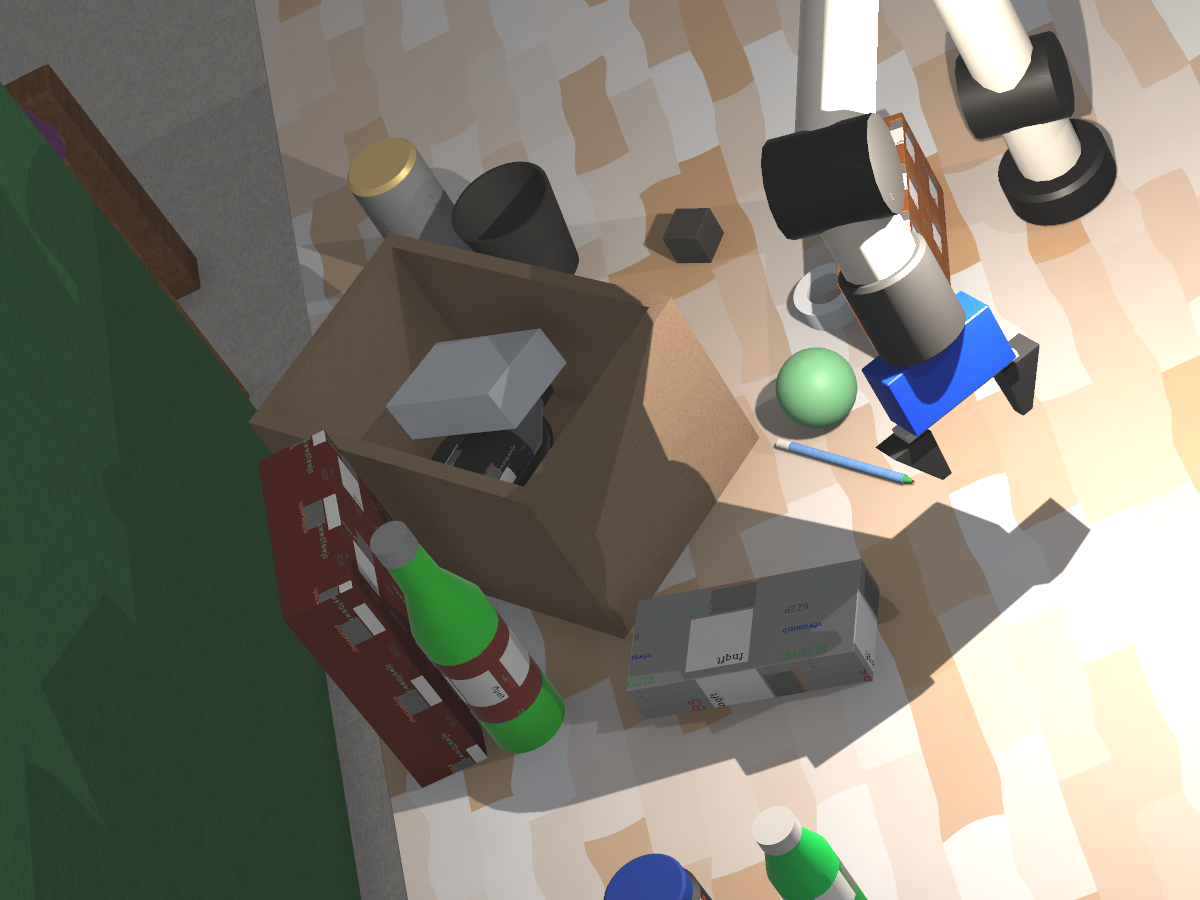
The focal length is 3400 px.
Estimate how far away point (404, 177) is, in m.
2.847
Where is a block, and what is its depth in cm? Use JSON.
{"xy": [693, 235], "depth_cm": 277.7}
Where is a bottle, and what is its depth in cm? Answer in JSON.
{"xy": [801, 860], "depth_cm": 221.3}
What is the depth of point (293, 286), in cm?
424.0
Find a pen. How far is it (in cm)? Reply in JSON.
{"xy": [843, 461], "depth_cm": 258.0}
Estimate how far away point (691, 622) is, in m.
2.499
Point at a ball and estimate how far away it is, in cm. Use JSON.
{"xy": [816, 388], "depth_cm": 257.6}
